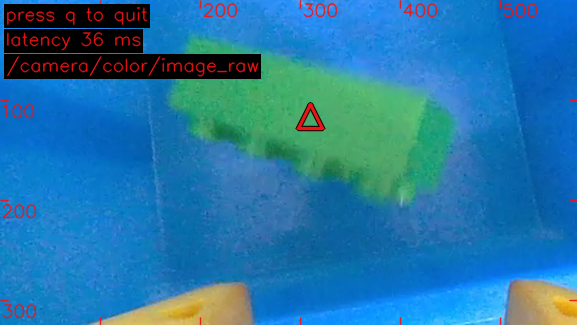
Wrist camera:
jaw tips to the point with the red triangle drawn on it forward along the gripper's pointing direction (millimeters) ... 58
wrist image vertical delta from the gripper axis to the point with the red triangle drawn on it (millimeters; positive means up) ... 7
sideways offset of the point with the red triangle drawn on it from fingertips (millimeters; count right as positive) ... -17
